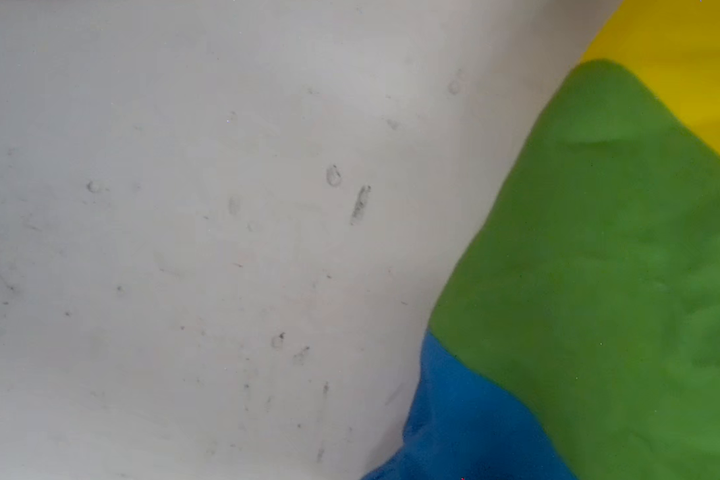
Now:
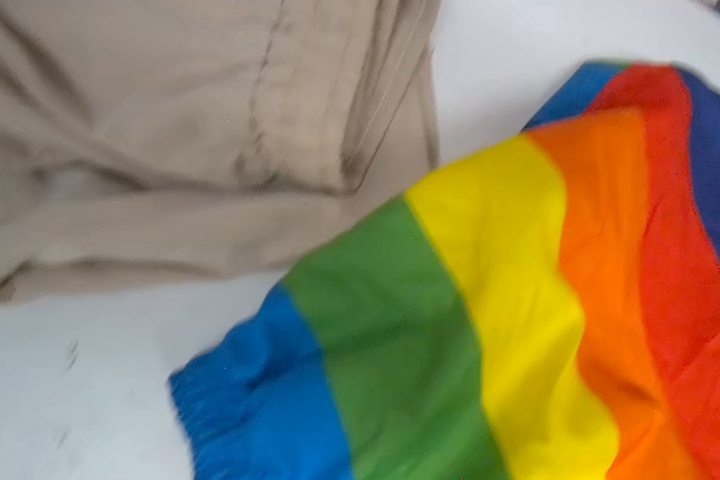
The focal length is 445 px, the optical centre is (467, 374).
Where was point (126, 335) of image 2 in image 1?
[69, 82]
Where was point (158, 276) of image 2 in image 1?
out of view
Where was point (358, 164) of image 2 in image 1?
out of view
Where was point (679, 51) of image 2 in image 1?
out of view
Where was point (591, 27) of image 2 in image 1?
out of view
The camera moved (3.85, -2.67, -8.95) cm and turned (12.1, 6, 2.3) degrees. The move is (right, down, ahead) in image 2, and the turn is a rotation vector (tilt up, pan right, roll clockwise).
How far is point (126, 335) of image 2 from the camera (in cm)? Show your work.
In image 1: (69, 82)
Lens distortion: small, but non-square pixels can throw off triangulation
Depth by eye: about 21.0 cm
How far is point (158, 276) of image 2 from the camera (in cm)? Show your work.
In image 1: out of view, so can't triangulate
Depth by eye: about 21.3 cm
